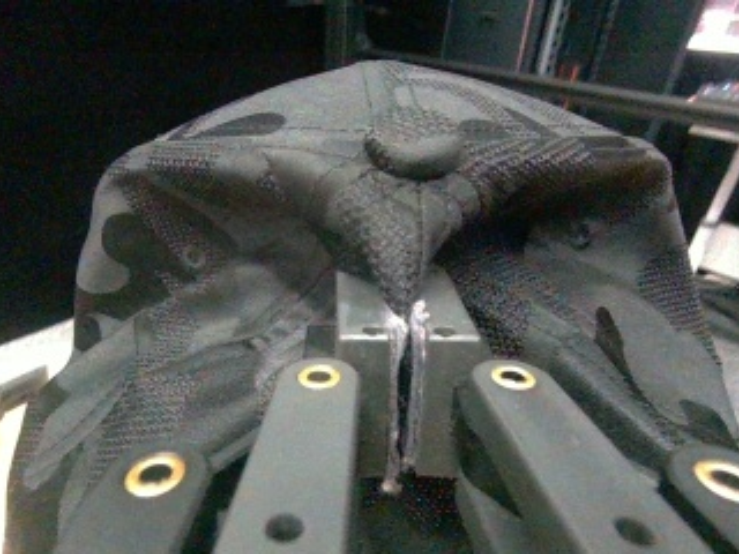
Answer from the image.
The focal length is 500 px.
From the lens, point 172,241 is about 11.4 cm away.
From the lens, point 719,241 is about 160.4 cm away.
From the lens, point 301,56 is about 128.6 cm away.
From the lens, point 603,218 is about 12.2 cm away.
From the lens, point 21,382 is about 36.3 cm away.
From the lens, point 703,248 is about 160.0 cm away.
